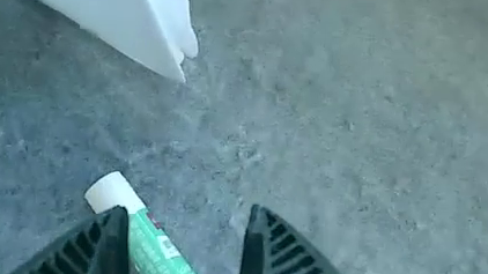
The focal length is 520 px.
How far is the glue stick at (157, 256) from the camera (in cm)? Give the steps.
Real size ≈ 1.9 cm
Opposite edges: (138, 271), (174, 244)
Size in the image = sqrt((174 - 138)^2 + (271 - 244)^2) = 45 px
Depth = focal length * real size / size in the image = 520 * 1.9 / 45 = 22.0 cm
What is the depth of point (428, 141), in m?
0.301
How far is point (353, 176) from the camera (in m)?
0.280
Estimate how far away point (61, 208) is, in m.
0.240
